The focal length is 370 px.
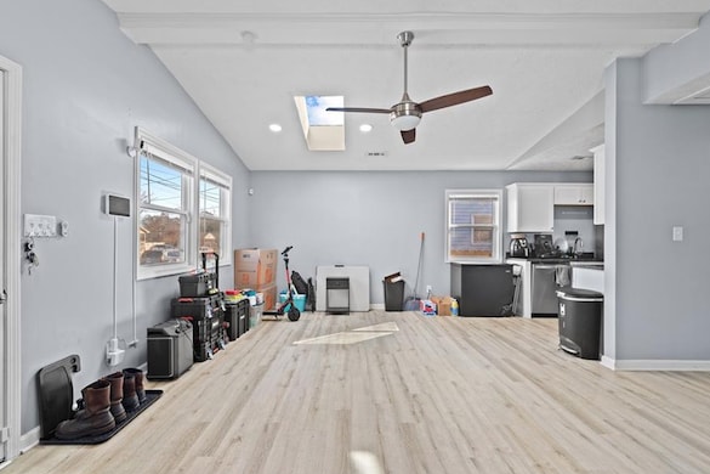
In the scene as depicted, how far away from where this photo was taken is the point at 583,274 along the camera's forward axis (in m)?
4.05

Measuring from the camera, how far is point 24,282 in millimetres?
2020

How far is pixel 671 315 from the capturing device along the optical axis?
3394 mm

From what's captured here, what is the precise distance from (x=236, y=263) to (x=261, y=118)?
7.36 feet

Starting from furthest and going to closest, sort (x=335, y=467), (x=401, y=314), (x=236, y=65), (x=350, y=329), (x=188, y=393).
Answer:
(x=401, y=314) → (x=350, y=329) → (x=236, y=65) → (x=188, y=393) → (x=335, y=467)

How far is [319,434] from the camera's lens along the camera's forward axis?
216 centimetres

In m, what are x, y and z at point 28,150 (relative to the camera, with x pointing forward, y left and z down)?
(2.04, 1.80, -0.48)

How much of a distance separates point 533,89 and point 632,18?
3.80 feet

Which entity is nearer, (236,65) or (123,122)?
(123,122)

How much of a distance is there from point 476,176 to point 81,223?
590 cm

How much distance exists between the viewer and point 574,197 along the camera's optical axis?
6.28 m

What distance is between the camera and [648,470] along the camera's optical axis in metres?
1.85

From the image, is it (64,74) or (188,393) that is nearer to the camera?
(64,74)

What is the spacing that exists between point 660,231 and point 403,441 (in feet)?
10.1

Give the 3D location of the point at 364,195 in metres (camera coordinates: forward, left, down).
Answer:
(6.69, -0.17, -0.75)

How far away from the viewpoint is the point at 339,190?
21.9 feet

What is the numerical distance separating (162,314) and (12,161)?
6.45 feet

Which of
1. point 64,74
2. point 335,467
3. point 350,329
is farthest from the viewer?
point 350,329

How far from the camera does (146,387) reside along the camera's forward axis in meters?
2.92

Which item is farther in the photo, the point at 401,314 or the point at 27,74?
the point at 401,314

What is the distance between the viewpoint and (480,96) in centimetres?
294

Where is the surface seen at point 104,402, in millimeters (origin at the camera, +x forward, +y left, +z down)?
(2152, 1465, 971)

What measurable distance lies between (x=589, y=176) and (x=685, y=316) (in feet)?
12.2
